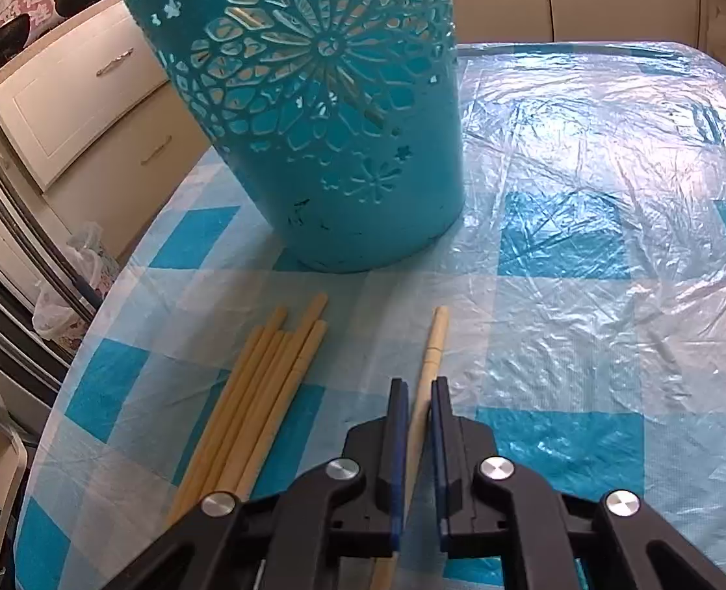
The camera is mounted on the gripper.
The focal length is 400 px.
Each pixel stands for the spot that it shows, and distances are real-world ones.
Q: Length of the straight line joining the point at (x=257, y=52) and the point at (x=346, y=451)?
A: Somewhere around 0.110 m.
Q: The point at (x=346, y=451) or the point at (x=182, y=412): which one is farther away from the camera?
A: The point at (x=182, y=412) is further away.
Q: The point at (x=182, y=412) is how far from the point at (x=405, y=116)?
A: Around 0.149 m.
